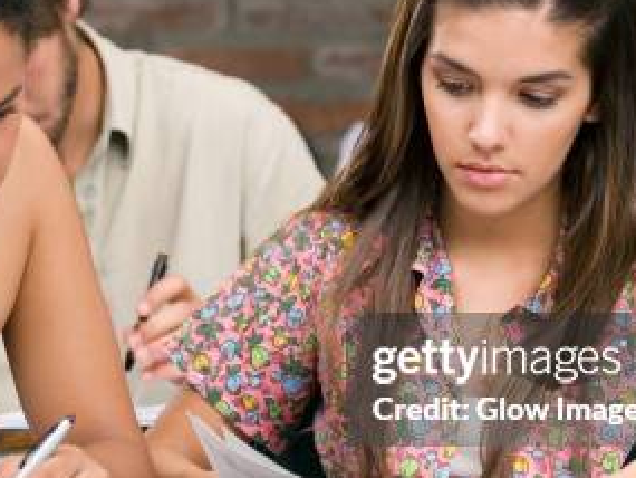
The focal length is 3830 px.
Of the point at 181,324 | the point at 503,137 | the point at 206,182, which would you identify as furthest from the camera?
the point at 206,182

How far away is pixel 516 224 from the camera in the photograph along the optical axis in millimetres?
4089

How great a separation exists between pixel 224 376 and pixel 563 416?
42cm

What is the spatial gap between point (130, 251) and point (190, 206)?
0.12 metres

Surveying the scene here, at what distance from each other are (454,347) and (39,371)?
45 centimetres

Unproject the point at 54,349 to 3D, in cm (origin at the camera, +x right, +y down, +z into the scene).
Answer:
(-28, 12, 408)

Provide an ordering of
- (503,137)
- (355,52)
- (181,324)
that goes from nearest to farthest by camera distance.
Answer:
(503,137)
(181,324)
(355,52)

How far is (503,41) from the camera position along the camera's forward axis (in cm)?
389

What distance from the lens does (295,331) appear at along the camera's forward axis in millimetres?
4132

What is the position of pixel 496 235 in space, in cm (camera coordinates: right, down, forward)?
(19, 0, 410)

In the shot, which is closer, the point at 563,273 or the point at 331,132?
the point at 563,273

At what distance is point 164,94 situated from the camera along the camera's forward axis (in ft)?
19.8

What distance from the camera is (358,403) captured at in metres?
4.08

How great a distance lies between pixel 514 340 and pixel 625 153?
23cm

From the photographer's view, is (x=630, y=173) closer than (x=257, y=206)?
Yes

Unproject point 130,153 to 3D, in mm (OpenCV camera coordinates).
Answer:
(-292, -134, 5954)

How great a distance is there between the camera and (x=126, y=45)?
303 inches

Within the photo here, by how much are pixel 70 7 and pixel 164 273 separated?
1.36 ft

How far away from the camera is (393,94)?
161 inches

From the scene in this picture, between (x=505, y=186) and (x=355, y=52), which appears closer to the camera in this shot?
(x=505, y=186)

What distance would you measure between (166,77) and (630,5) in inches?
82.4

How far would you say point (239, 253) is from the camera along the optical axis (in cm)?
597

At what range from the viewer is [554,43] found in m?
3.92
